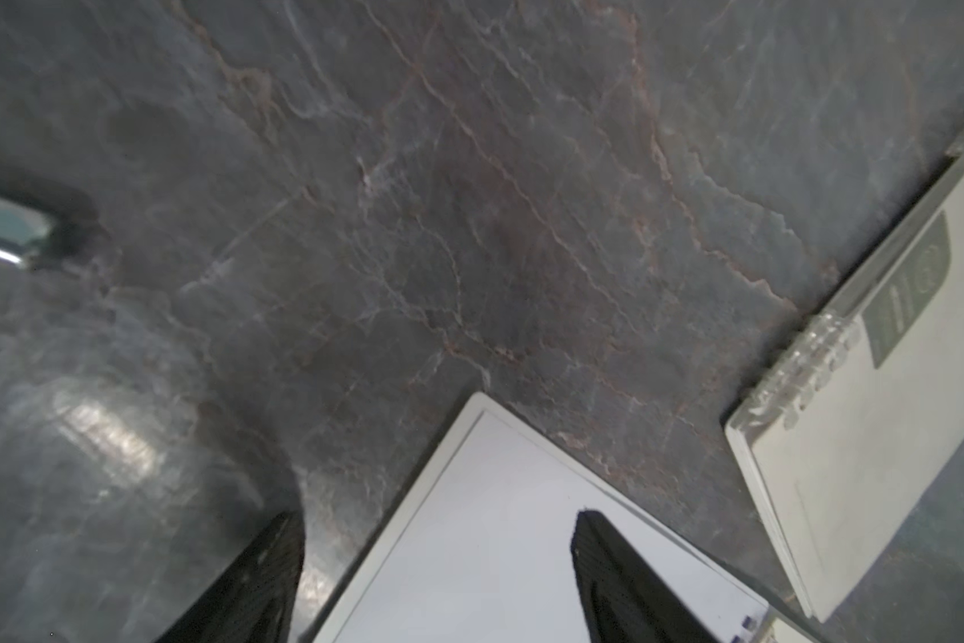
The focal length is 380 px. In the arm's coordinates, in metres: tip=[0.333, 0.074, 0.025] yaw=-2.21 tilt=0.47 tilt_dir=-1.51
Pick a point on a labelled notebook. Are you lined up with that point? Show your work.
Labelled notebook: pixel (846, 430)
Going straight down, the gripper lands at: (414, 504)
Offset right in the image ~ 0.186 m
Offset up in the image ~ -0.005 m (measured in the arm's xy plane; from this camera angle, the point appears above the landing spot)
Image right, in the arm's axes = (cos(yaw), sin(yaw)) = (cos(-2.21), sin(-2.21)) = (-0.597, -0.803)
Image up, in the arm's axes = (-sin(yaw), cos(yaw)) = (0.803, -0.597)
Move = offset right * image right + offset up * image up = 0.186 * (-0.597, -0.803) + (-0.005) * (0.803, -0.597) = (-0.115, -0.146) m
Goal = tip + move = (0.333, 0.074) + (-0.115, -0.146) = (0.218, -0.072) m
Length of the move = sqrt((-0.115)**2 + (-0.146)**2) = 0.186 m
Lined up (within 0.02 m)? 0.186 >= 0.02, so no
